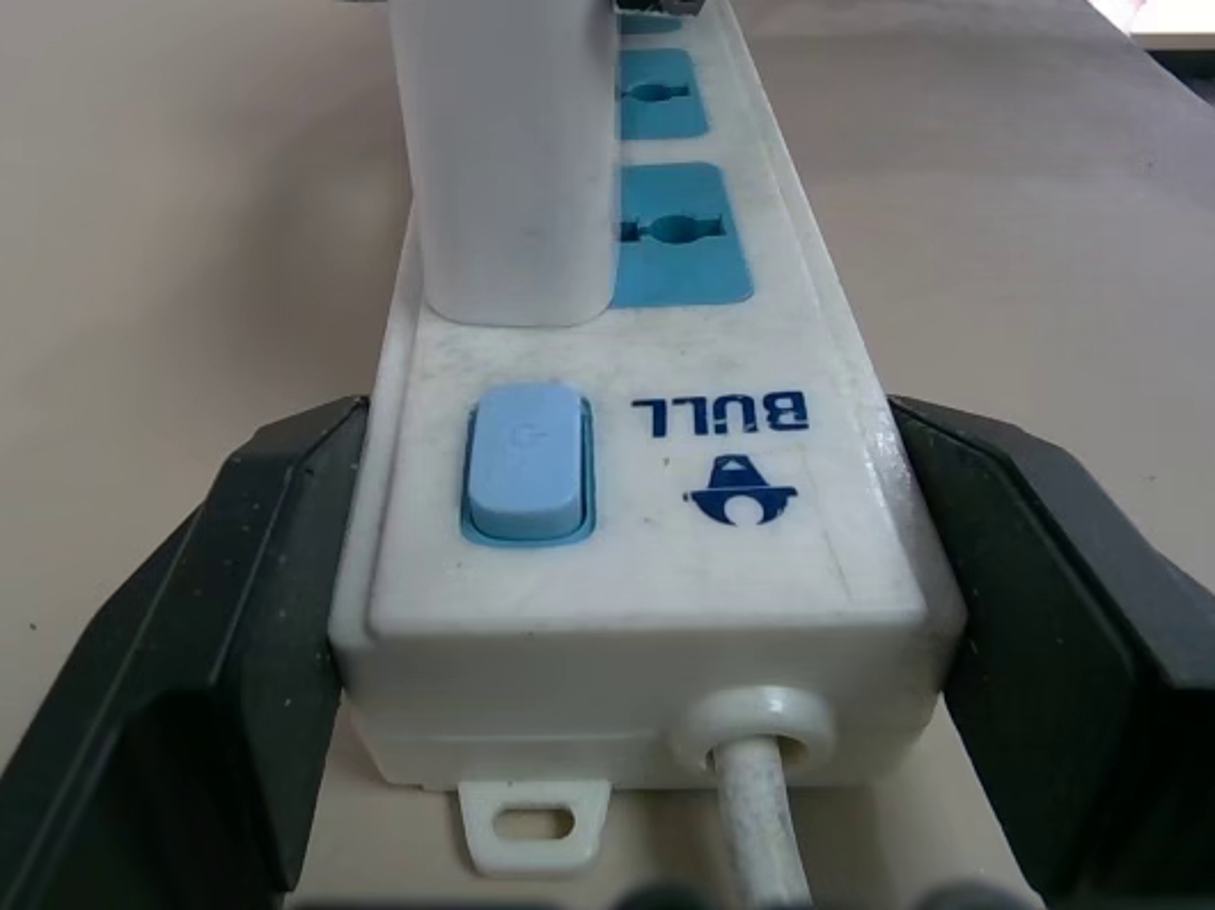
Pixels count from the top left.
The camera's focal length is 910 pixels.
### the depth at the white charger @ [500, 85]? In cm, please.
8.6

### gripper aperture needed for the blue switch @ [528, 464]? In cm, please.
1.2

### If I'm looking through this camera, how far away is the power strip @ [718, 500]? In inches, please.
3.5

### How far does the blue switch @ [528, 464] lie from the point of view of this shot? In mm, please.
89

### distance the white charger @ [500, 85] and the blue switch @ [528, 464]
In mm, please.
36

